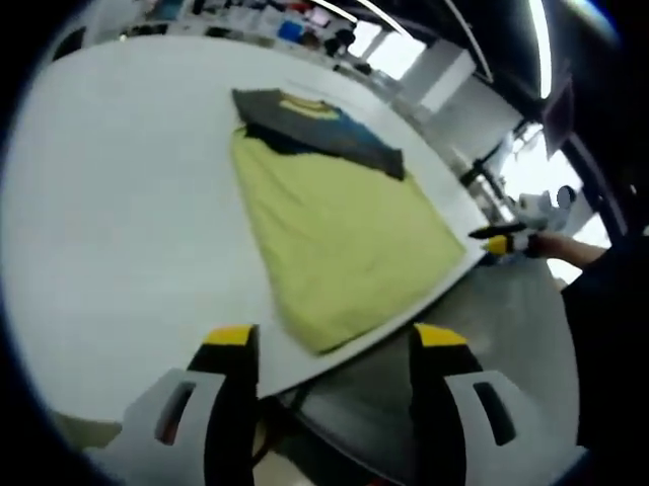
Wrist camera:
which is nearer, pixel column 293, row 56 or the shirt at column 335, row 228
the shirt at column 335, row 228
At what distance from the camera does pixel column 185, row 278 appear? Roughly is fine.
roughly 11 centimetres
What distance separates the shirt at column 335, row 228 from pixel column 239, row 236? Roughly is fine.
roughly 9 centimetres
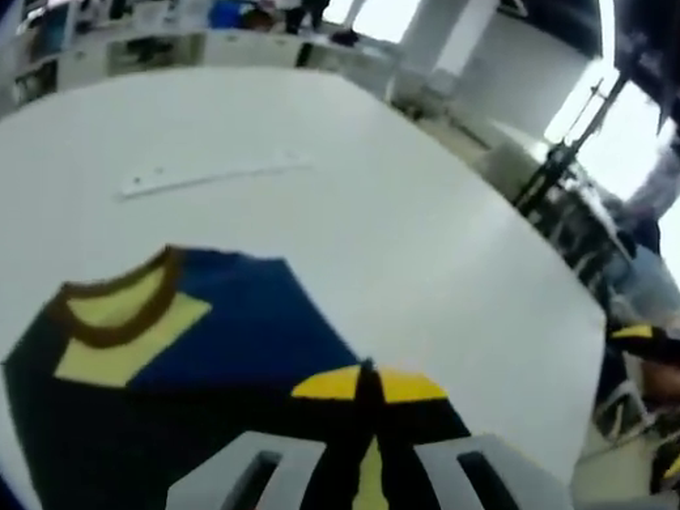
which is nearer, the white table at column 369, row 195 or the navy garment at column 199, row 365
the navy garment
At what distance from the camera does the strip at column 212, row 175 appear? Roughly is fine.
roughly 32 centimetres
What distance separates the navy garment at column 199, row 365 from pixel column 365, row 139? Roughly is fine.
roughly 50 centimetres
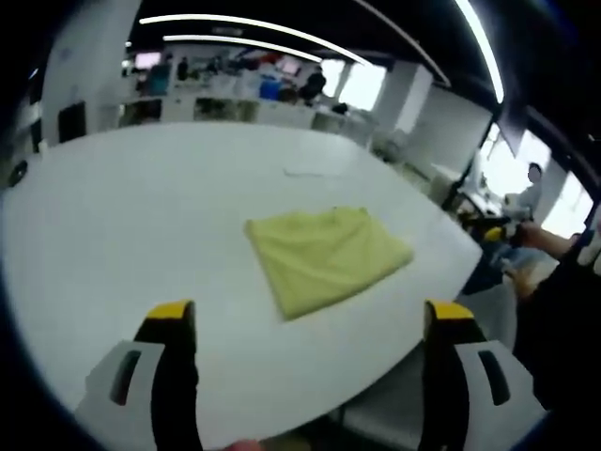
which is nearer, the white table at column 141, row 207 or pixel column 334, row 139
the white table at column 141, row 207
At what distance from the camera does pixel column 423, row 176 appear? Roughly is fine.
roughly 437 centimetres
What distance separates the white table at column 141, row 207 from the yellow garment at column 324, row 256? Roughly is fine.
roughly 42 centimetres
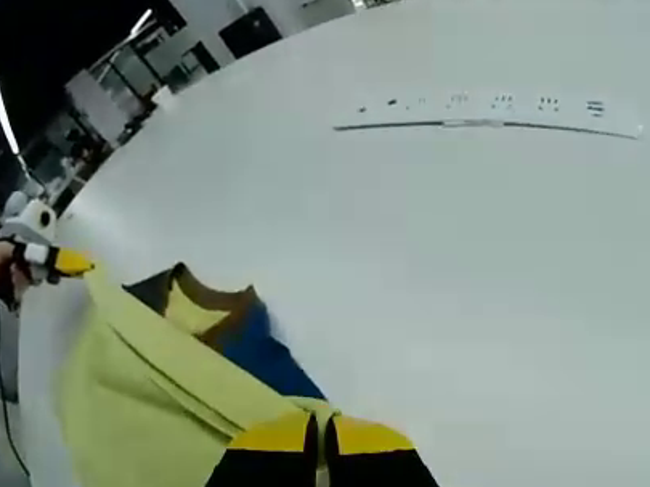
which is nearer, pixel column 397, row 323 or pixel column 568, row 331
pixel column 568, row 331
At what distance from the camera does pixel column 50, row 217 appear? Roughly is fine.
roughly 37 centimetres
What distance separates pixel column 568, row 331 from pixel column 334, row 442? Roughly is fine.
roughly 12 centimetres
